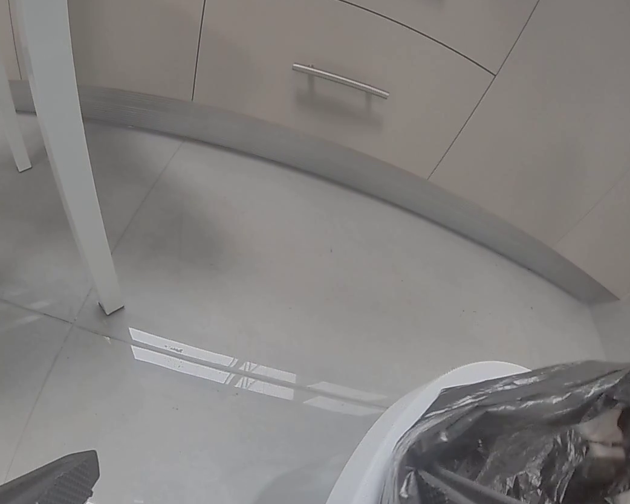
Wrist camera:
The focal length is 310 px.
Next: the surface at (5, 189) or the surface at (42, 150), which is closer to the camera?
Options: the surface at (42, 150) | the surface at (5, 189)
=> the surface at (5, 189)
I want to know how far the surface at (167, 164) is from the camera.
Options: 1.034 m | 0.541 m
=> 0.541 m
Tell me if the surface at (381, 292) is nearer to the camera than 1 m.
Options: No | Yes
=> Yes
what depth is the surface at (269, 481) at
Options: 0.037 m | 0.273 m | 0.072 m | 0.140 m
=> 0.273 m
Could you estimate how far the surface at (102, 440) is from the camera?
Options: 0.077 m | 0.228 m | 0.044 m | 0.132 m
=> 0.228 m
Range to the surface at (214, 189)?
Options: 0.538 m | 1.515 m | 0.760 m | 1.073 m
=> 0.538 m
